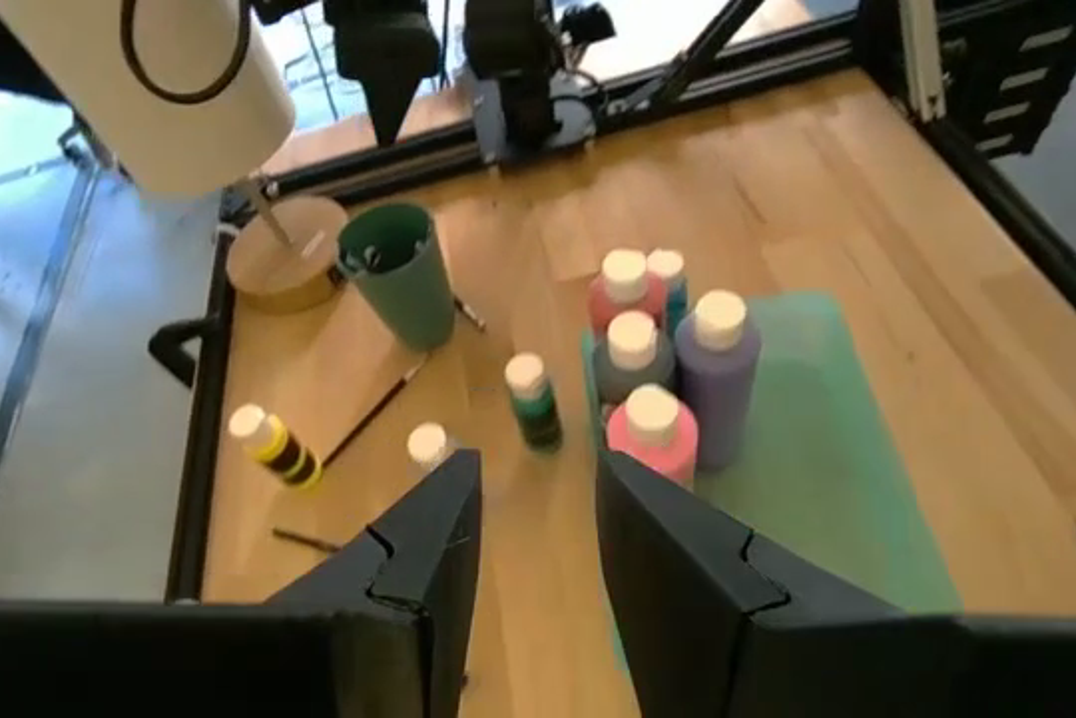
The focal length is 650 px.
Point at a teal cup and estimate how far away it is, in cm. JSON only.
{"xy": [387, 242], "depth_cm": 55.4}
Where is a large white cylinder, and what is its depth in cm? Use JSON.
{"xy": [188, 148], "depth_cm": 50.1}
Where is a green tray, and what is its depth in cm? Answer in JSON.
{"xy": [813, 485], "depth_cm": 45.5}
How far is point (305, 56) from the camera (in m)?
2.47
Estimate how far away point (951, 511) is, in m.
0.43
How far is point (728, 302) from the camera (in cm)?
36.2
